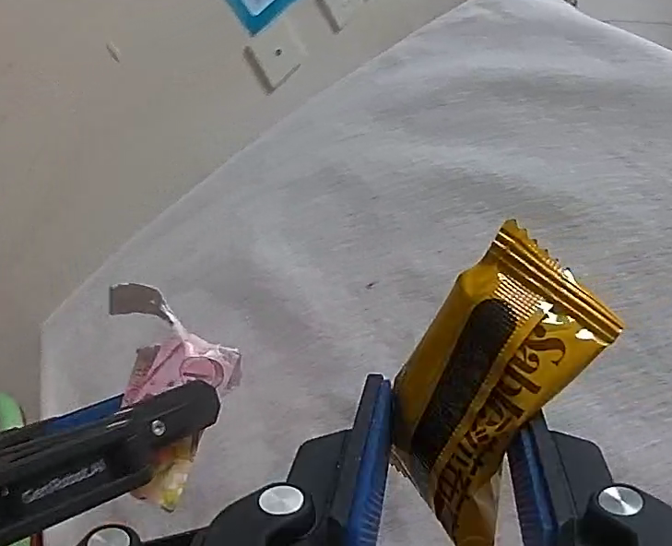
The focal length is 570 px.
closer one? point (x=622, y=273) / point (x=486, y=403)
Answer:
Point (x=486, y=403).
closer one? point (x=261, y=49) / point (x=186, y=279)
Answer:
Point (x=186, y=279).
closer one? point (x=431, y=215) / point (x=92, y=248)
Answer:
Point (x=431, y=215).
